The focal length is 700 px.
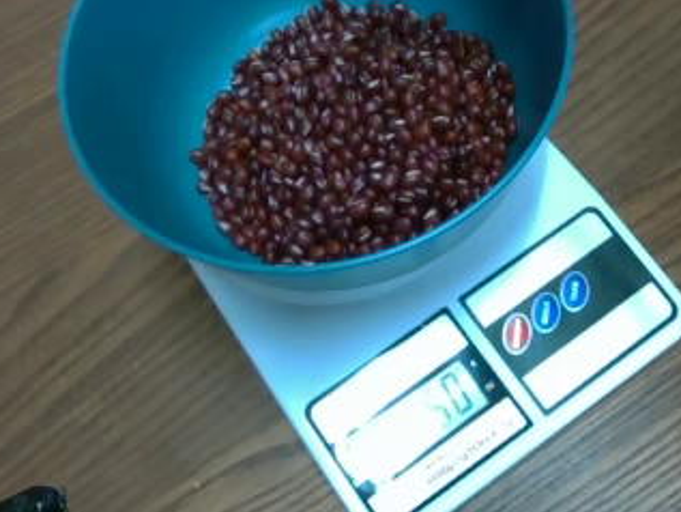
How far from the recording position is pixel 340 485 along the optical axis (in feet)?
0.84

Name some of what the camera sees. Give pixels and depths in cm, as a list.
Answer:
- white scale (435, 409): 25.9 cm

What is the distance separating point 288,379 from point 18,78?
23.0cm

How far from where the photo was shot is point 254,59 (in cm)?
30.0

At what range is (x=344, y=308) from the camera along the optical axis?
10.90 inches

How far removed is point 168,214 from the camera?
0.842 ft

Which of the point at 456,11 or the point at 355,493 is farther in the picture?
the point at 456,11

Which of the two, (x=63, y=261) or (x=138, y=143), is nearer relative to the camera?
(x=138, y=143)

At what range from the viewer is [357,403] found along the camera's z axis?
0.866 ft

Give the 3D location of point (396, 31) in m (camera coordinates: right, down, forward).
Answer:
(0.024, -0.092, 0.290)

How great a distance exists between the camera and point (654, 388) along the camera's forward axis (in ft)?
0.86

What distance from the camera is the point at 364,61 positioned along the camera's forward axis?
0.924ft

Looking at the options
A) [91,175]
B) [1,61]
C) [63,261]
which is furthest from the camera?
[1,61]

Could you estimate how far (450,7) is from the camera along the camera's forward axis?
28.6 cm

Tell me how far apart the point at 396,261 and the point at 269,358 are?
93mm

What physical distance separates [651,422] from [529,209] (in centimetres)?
9.7

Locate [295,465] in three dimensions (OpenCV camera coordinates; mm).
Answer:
(-17, 84, 279)

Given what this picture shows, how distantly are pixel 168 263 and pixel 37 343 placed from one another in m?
0.07
